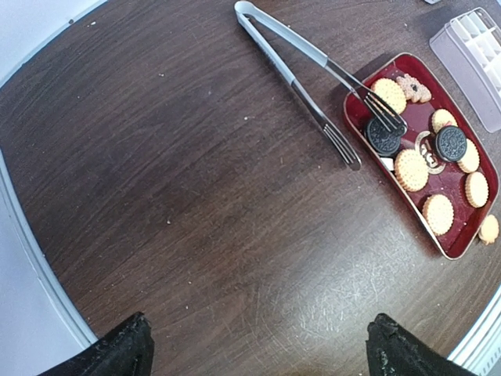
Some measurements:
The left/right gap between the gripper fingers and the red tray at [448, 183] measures 24.2 centimeters to the right.
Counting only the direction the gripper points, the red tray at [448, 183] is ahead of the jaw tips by 19.9 centimeters.
